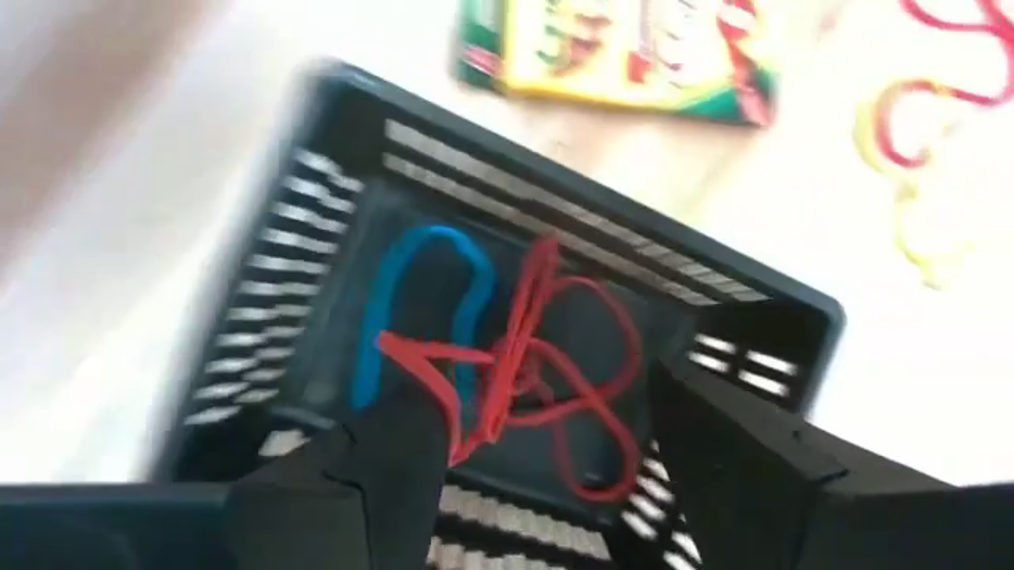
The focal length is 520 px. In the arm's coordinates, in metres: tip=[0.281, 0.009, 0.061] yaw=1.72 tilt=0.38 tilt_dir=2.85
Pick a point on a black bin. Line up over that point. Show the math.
Black bin: at (392, 167)
Going straight down, the gripper lands at: (510, 346)
Gap right in the image ~ -0.038 m
Gap up in the image ~ 0.056 m
Image right, in the arm's axes = (cos(yaw), sin(yaw)) = (cos(1.72), sin(1.72)) = (-0.149, 0.989)
Image up, in the arm's axes = (-sin(yaw), cos(yaw)) = (-0.989, -0.149)
Move = gap right * image right + gap up * image up = -0.038 * (-0.149, 0.989) + 0.056 * (-0.989, -0.149) = (-0.050, -0.046) m
New position = tip + move = (0.281, 0.009) + (-0.050, -0.046) = (0.231, -0.037) m
Distance to move = sqrt((-0.050)**2 + (-0.046)**2) = 0.068 m
Lined up before moving (within 0.02 m)? 0.068 >= 0.02, so no
